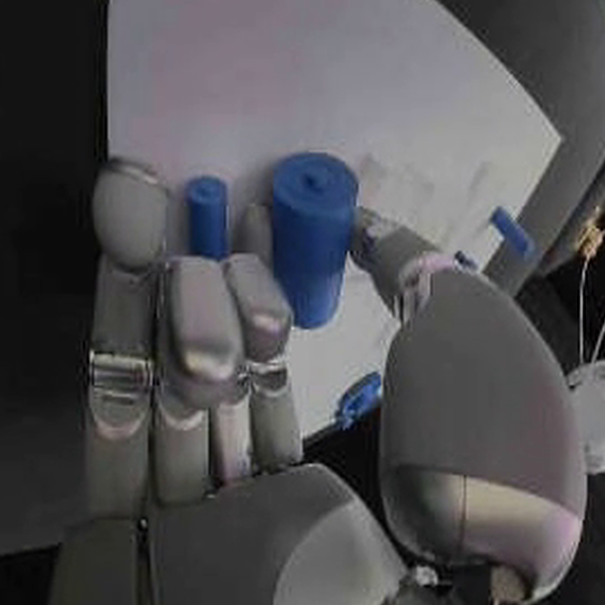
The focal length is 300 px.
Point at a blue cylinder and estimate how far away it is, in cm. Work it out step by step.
Position in the image: (314, 196)
Edge pixels: (274, 240), (348, 240)
Size in the image = 348 - 274 = 74 px
True size ~ 2.8 cm
Distance from the camera = focal length * true size / size in the image = 300 * 2.8 / 74 = 11.4 cm
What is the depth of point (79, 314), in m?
0.111
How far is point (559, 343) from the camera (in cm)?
180.0
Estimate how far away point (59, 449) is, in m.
0.151
